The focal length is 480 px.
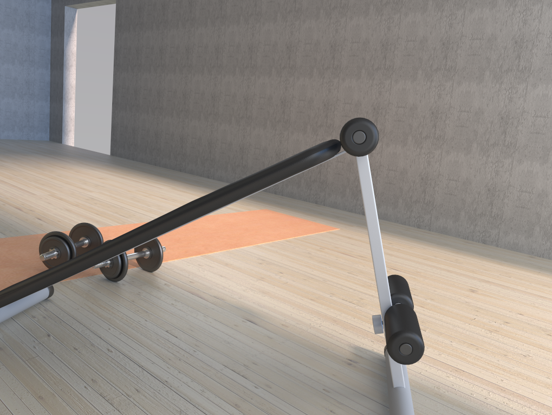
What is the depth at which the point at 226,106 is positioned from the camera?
507 cm

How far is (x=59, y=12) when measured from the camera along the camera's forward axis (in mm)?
7330

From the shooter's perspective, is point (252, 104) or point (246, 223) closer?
point (246, 223)

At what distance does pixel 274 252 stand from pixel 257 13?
2.95m

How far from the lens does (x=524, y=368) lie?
1594mm

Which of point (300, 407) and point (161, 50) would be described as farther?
point (161, 50)

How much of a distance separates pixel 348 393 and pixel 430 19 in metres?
3.09

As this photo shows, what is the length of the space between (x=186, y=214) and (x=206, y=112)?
4.30 metres

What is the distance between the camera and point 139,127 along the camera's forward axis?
6148mm

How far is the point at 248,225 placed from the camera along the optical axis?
3252 millimetres

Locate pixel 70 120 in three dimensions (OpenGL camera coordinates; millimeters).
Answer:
(-3249, 1380, -7604)

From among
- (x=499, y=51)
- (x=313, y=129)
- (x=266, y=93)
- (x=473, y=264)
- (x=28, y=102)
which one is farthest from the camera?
(x=28, y=102)

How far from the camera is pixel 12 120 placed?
7380 millimetres

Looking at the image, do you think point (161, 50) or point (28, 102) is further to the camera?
point (28, 102)

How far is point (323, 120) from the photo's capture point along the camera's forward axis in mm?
4278

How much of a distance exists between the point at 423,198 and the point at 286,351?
2.49 metres

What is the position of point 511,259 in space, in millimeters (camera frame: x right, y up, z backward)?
(1500, -332, -3064)

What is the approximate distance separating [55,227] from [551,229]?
3086 millimetres

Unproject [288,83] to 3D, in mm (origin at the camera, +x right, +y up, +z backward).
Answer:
(117, 1163, -4503)

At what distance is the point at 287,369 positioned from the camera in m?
1.44

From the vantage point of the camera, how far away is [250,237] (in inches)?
115

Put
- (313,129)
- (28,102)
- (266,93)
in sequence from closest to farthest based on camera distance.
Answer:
(313,129)
(266,93)
(28,102)

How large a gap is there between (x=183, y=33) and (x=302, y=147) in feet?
7.08
